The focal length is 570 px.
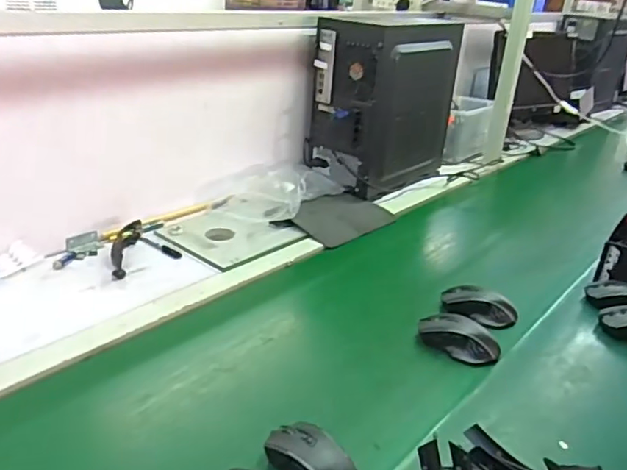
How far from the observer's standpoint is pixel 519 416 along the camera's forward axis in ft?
2.370

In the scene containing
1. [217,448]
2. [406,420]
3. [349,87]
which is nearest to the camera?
[217,448]

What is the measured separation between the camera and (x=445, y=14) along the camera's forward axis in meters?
1.596

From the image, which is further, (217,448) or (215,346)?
(215,346)

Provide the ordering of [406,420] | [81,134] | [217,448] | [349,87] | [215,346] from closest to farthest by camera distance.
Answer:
[217,448] → [406,420] → [215,346] → [81,134] → [349,87]

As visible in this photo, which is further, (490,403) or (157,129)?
(157,129)

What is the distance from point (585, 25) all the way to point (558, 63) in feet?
1.449

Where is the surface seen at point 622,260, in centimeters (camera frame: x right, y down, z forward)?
(52.6, 4.2, 97.4)

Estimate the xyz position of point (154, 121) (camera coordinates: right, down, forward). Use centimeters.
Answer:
(-29.7, -21.2, 105.1)

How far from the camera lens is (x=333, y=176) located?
131.9cm

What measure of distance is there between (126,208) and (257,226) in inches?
9.94

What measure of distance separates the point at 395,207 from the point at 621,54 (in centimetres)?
175.5

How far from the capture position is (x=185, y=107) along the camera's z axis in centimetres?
108.5

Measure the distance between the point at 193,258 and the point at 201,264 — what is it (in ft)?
0.096

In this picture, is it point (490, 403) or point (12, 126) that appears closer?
point (490, 403)

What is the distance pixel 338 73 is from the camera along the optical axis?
1242mm

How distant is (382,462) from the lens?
640 mm

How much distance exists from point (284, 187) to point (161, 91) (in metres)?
0.322

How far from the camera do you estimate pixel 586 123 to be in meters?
2.156

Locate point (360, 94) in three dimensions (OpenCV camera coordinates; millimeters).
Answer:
(102, -307, 1230)

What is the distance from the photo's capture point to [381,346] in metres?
0.833

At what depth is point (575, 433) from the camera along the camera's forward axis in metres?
0.699

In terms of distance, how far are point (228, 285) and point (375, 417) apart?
0.351 meters
